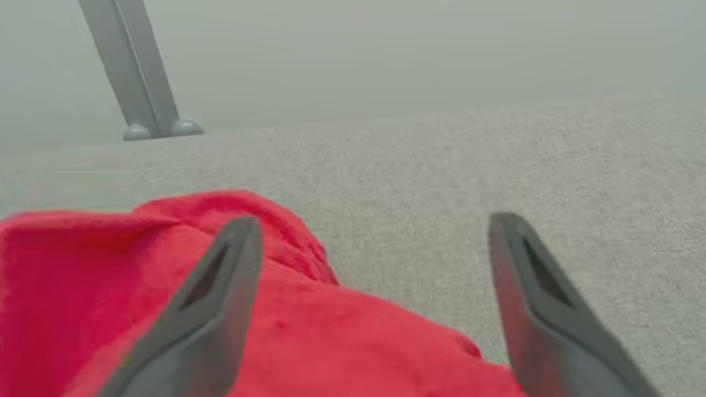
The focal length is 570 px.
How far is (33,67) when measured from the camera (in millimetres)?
714

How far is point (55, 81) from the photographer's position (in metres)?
0.724

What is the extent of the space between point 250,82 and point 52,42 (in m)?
0.245

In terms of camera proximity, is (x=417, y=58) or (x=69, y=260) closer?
(x=69, y=260)

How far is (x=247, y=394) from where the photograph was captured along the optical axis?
0.167 m

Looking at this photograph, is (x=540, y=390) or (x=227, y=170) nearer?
(x=540, y=390)

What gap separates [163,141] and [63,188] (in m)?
0.082

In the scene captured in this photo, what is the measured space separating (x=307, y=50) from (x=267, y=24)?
5.6 centimetres

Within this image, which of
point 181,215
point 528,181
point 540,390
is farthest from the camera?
point 528,181

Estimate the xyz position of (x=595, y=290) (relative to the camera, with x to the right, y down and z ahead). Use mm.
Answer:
(109, 42, 259)

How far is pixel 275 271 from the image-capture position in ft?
0.711

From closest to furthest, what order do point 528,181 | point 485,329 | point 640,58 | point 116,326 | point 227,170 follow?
point 116,326
point 485,329
point 528,181
point 227,170
point 640,58

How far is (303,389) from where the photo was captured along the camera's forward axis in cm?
16.7

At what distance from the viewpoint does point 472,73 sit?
2.335 ft

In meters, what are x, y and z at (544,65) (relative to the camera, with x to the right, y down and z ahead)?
(0.236, -0.164, 0.703)

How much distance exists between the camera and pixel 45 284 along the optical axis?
20.5cm

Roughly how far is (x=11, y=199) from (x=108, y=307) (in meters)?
0.221

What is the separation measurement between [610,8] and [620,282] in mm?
512

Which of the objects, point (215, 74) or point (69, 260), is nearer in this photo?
point (69, 260)

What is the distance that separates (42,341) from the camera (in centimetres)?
19.8

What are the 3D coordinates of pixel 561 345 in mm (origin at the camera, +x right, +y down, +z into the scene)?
(29, 21, 80)

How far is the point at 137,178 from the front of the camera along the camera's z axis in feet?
1.265

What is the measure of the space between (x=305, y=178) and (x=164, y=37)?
42.8 cm
